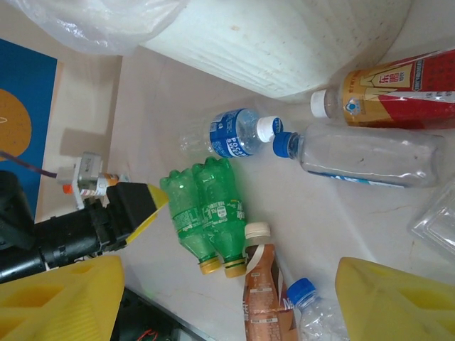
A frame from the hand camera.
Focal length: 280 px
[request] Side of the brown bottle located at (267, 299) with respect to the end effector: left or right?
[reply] right
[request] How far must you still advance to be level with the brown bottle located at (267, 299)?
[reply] approximately 5.5 in
